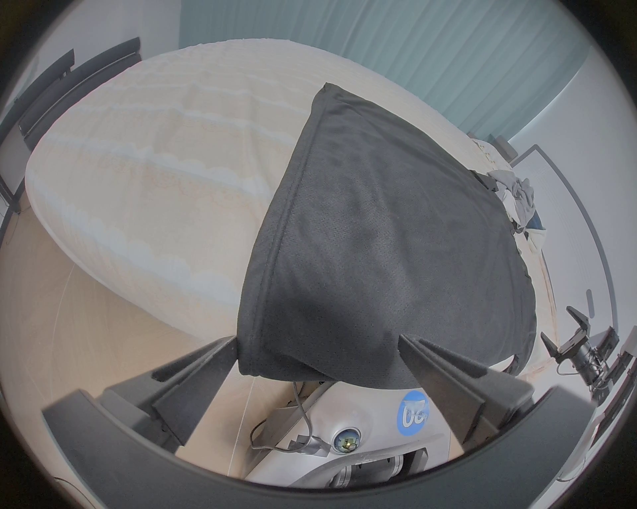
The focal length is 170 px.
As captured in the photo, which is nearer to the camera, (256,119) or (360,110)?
(256,119)

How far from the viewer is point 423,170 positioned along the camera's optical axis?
0.207 meters

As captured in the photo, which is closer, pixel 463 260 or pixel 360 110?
pixel 463 260

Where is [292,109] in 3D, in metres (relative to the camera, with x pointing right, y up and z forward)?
(-0.032, 0.183, 0.177)

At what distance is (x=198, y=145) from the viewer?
4.54 inches

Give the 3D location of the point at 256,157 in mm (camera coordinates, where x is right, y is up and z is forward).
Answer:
(-51, 81, 129)

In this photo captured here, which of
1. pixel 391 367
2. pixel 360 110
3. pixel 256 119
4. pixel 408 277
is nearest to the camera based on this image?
pixel 391 367

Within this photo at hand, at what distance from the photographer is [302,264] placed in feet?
0.341

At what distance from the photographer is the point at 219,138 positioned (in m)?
0.125

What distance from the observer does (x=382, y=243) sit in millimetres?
128

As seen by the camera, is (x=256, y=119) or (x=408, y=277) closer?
(x=408, y=277)

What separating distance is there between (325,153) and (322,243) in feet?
0.322

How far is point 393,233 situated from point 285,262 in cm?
9.2

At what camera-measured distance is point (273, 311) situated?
3.55 inches

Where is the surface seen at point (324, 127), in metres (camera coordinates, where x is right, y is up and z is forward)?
(0.008, 0.147, 0.173)

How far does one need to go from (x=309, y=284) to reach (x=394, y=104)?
0.560 m

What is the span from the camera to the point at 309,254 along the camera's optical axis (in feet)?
0.352

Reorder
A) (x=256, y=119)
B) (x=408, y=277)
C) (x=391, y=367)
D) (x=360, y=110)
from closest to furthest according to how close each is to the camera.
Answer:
(x=391, y=367) → (x=408, y=277) → (x=256, y=119) → (x=360, y=110)

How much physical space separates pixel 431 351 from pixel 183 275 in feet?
0.441

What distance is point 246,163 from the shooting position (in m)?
0.123

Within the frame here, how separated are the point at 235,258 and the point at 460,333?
20.1 centimetres

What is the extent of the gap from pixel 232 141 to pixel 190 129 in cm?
5.0

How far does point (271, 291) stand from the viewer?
3.67 inches
